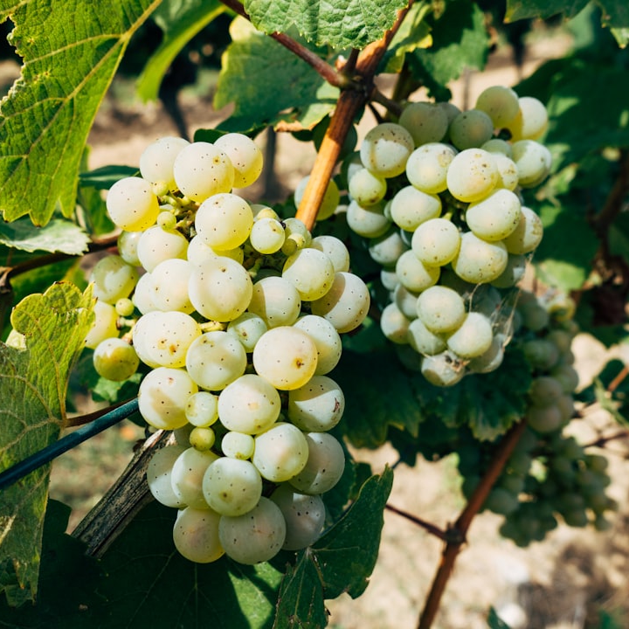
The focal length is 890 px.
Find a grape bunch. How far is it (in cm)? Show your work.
Pixel: (226, 345)
Endpoints: (184, 141), (267, 556)
Apparent size = sqrt((267 - 184)**2 + (556 - 141)**2) = 423 px
True size ~ 10.7 cm
Distance = focal length * true size / apparent size = 890 * 10.7 / 423 = 22.5 cm
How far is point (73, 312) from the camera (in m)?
0.234
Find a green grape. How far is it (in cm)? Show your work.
Pixel: (253, 534)
Endpoints: (224, 549), (283, 518)
Apparent size = sqrt((283 - 224)**2 + (549 - 518)**2) = 67 px
True size ~ 1.6 cm
Distance = focal length * true size / apparent size = 890 * 1.6 / 67 = 21.3 cm
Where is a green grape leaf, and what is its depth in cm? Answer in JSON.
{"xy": [17, 422], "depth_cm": 21.9}
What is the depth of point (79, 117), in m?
0.262
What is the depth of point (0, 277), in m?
0.290
